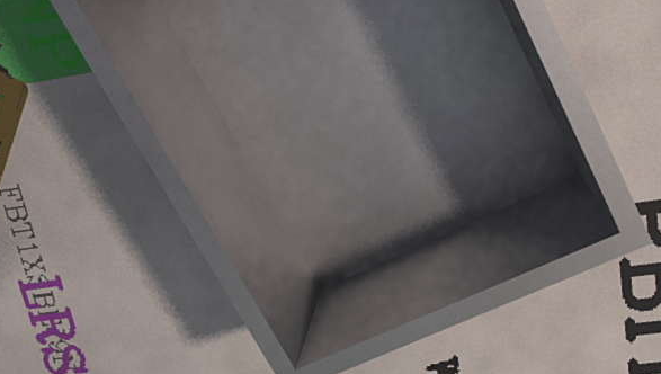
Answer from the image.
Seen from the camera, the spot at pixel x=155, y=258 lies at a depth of 29 cm.
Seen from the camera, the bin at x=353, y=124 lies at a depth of 26 cm.
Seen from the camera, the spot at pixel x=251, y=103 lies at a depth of 26 cm.
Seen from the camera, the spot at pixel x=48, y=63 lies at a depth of 27 cm.
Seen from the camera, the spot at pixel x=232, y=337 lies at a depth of 30 cm.
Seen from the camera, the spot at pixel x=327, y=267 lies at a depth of 28 cm.
